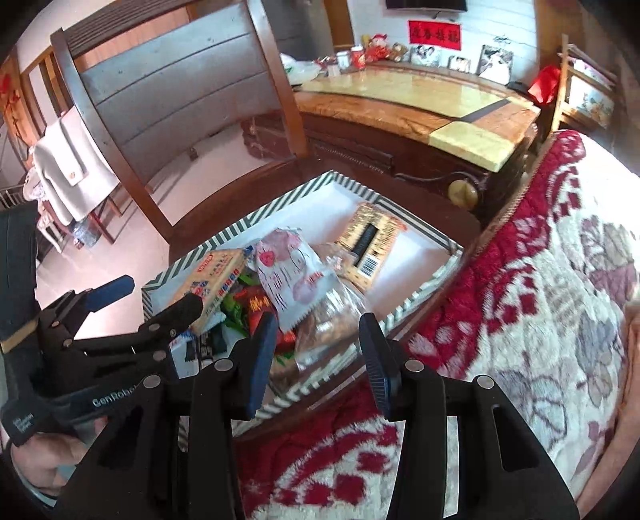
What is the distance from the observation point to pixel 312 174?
0.426 meters

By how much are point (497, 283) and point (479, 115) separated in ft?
1.884

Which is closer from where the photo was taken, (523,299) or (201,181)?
(523,299)

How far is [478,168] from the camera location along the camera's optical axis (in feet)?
1.306

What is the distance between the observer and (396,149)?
0.565 m

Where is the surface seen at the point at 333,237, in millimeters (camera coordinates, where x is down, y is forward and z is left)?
(-31, 308, -21)

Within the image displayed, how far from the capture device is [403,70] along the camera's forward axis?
1.108 m

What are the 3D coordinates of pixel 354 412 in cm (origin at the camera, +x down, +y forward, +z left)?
(13.8, 19.5, -3.4)

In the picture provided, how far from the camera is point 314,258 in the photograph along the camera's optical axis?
173mm

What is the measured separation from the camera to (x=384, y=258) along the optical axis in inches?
9.79

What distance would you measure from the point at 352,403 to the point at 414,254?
173 mm

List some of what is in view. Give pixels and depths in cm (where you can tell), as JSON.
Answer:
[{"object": "pink-and-white bag", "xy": [288, 272], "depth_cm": 17.9}, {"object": "red-and-cream quilt", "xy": [520, 320], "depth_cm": 19.6}, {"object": "yellow cracker pack", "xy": [216, 280], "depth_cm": 22.1}, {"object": "clear bread bag", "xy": [332, 320]}, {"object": "gold pack", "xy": [372, 240], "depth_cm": 25.5}]

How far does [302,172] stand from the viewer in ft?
1.433

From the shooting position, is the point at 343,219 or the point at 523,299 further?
the point at 343,219

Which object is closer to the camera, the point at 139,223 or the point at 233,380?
the point at 233,380

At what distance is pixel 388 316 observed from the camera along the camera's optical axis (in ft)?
0.615

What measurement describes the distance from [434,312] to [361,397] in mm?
117

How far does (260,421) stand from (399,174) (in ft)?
2.111
